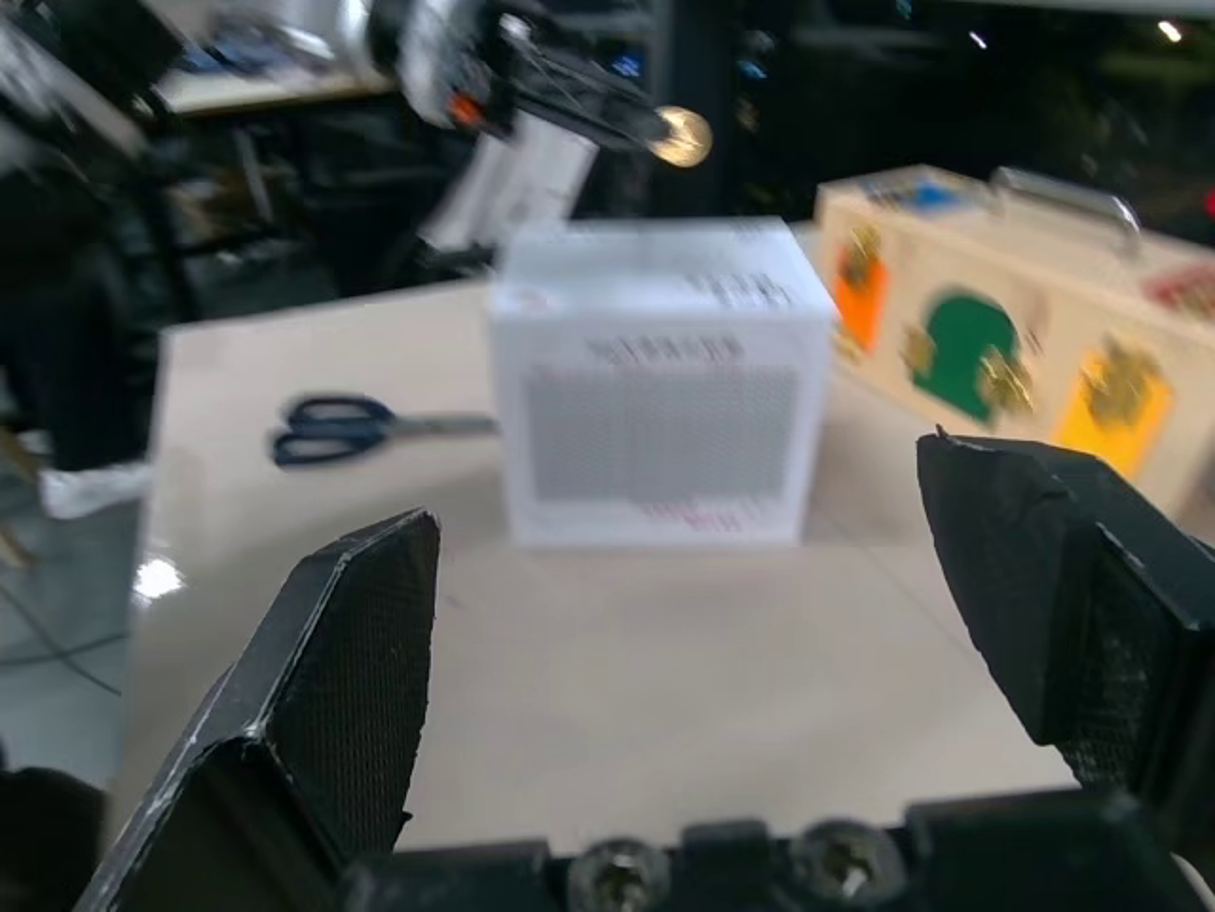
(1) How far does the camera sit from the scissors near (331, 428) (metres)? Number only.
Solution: 0.493
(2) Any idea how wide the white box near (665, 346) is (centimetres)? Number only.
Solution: 15.9
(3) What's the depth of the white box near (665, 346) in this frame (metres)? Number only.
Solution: 0.350
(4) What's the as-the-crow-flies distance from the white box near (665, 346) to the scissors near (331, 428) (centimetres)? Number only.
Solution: 25.4
